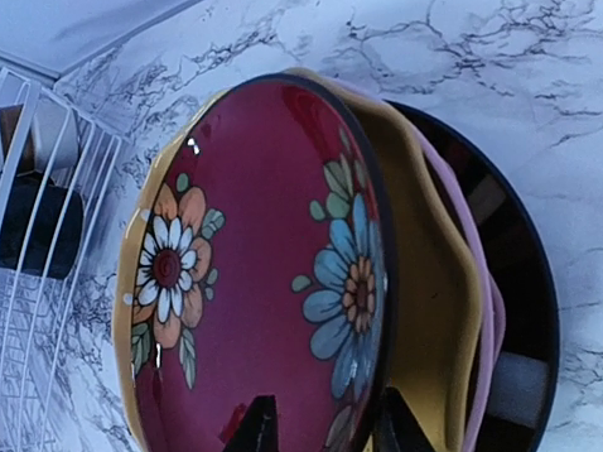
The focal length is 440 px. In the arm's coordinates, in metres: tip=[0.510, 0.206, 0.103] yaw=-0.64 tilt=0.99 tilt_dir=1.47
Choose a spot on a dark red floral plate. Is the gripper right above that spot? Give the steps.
Dark red floral plate: at (255, 283)
Going straight down, the gripper lands at: (455, 374)
Gap right in the image ~ -0.049 m
Gap up in the image ~ 0.037 m
Image right, in the arm's axes = (cos(yaw), sin(yaw)) = (cos(-0.64), sin(-0.64)) = (0.802, -0.597)
Image up, in the arm's axes = (-sin(yaw), cos(yaw)) = (0.597, 0.802)
Move = gap right * image right + gap up * image up = -0.049 * (0.802, -0.597) + 0.037 * (0.597, 0.802) = (-0.017, 0.059) m
Goal = tip + move = (0.510, 0.206) + (-0.017, 0.059) = (0.493, 0.265) m
Length of the move = sqrt((-0.017)**2 + 0.059**2) = 0.061 m
Lined up (within 0.02 m)? 0.061 >= 0.02, so no
